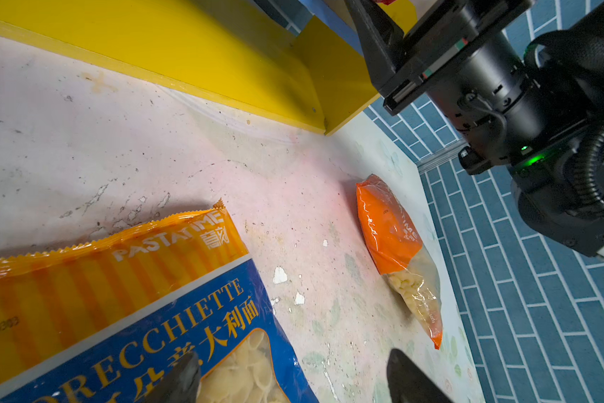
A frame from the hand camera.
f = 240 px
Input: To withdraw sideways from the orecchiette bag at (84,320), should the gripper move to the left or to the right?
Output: right
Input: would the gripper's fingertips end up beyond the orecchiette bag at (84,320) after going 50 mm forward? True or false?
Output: True.
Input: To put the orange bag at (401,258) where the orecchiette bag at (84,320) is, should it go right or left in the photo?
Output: left
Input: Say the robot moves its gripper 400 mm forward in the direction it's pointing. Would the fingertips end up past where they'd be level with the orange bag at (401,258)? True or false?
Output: True.
